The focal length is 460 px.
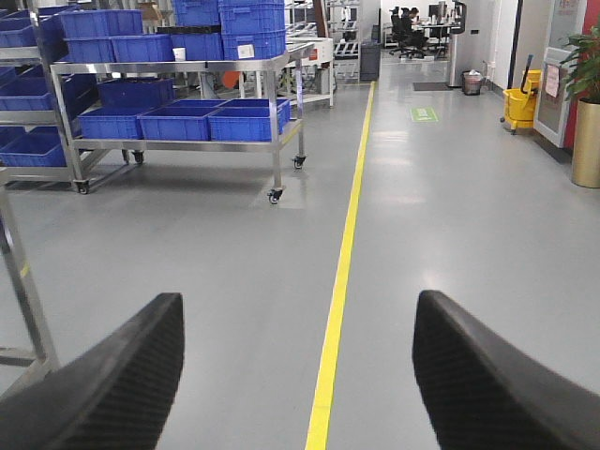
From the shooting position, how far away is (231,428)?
138.4 centimetres

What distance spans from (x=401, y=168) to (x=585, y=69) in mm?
1294

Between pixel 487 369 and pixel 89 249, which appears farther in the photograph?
pixel 89 249

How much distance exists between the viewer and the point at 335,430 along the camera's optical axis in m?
1.362

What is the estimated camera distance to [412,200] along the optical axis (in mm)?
2938

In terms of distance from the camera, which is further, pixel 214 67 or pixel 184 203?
pixel 184 203

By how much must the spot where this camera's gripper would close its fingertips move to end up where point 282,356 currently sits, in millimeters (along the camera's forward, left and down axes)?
(1536, 69, 490)

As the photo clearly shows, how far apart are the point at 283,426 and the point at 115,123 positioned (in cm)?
237.8

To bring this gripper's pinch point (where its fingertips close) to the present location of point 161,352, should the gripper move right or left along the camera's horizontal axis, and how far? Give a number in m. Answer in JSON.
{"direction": "left", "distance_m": 0.030}

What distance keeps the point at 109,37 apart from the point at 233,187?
122.3 cm

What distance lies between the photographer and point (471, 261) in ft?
7.289

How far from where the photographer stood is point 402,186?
3184 mm

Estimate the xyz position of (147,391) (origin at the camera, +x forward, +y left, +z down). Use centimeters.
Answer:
(9.2, 3.0, 3.6)

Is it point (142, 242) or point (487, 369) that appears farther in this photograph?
point (142, 242)

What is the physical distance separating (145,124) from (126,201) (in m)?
0.530

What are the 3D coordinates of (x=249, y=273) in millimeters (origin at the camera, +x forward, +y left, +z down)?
(2192, 246, 296)

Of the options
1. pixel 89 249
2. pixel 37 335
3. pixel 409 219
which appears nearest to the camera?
pixel 37 335

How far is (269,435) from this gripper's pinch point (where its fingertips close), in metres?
1.388

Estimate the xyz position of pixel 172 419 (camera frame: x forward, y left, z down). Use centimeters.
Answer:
(142.5, 39.6, 63.7)

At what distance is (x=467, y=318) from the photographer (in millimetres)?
101

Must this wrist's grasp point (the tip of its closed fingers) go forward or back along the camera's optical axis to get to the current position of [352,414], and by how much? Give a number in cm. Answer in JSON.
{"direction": "forward", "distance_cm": 129.3}

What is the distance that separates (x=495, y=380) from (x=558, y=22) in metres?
4.251

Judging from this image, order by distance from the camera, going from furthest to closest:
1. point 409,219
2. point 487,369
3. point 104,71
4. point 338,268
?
point 104,71
point 409,219
point 338,268
point 487,369

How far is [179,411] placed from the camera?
4.762 ft

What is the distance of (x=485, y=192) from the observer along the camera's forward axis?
2999 millimetres

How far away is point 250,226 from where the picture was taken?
268.2cm

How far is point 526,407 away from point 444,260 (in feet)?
7.466
